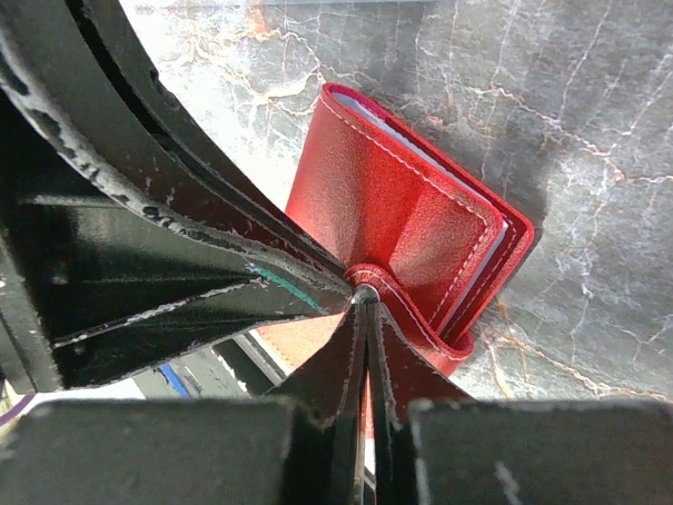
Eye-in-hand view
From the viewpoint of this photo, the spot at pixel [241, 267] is 12.3 cm away.
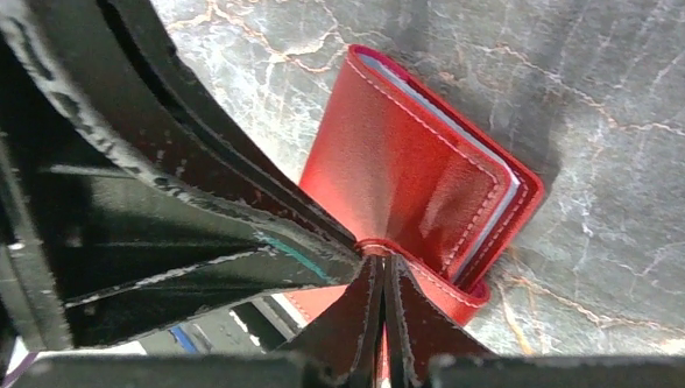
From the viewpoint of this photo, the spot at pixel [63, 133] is 9.5 cm away.
